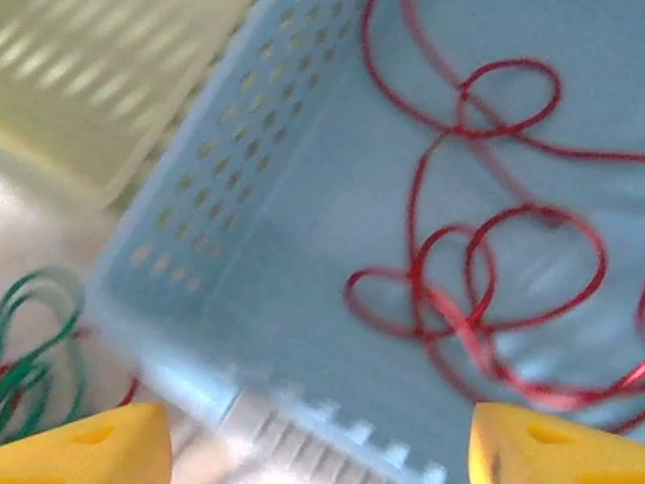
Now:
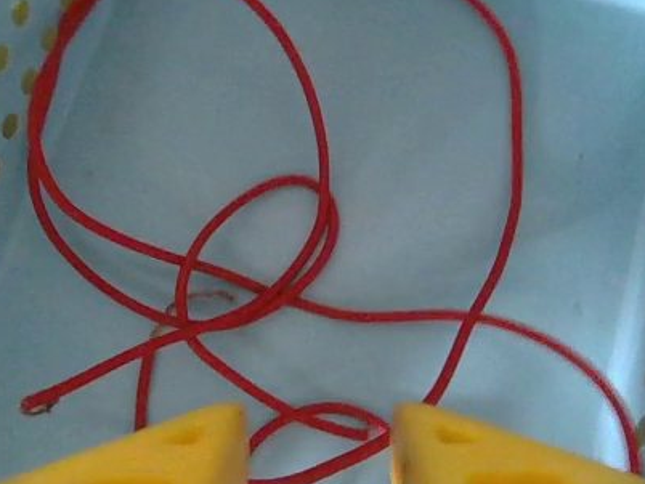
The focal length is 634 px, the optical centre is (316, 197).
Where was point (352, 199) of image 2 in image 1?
[574, 81]
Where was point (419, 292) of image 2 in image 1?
[614, 145]
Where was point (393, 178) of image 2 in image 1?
[606, 72]
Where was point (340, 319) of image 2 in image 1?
[557, 152]
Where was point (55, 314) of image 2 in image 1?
[364, 123]
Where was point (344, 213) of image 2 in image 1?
[567, 89]
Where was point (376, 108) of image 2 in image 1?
[599, 27]
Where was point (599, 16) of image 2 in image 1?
out of view
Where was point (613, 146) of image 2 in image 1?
out of view
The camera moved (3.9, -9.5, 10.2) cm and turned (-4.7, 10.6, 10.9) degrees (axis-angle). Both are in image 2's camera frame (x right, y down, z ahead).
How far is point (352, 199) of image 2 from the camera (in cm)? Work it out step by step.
Match in image 1: (574, 81)
Lens distortion: small
Without the rotation = (574, 81) rotated by (4.7, -10.6, -10.9) degrees = (420, -1)
Disparity in y = -1 - 199 = -200 px
Pixels from centre = -1 - 197 = -198 px
Depth = (focal length · move down - pixels from centre · move ahead) / disparity = (634 · (-9.5) - (-198) · 10.2) / (-200) = (-6023 - (-2019.6)) / (-200) = -4003.4 / (-200) = 20.0 cm
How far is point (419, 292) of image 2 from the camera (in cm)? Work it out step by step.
Match in image 1: (614, 145)
Lens distortion: small
Without the rotation = (614, 145) rotated by (4.7, -10.6, -10.9) degrees = (465, 55)
Disparity in y = 55 - 292 = -237 px
Pixels from centre = 55 - 197 = -142 px
Depth = (focal length · move down - pixels from centre · move ahead) / disparity = (634 · (-9.5) - (-142) · 10.2) / (-237) = (-6023 - (-1448.4)) / (-237) = -4574.6 / (-237) = 19.3 cm
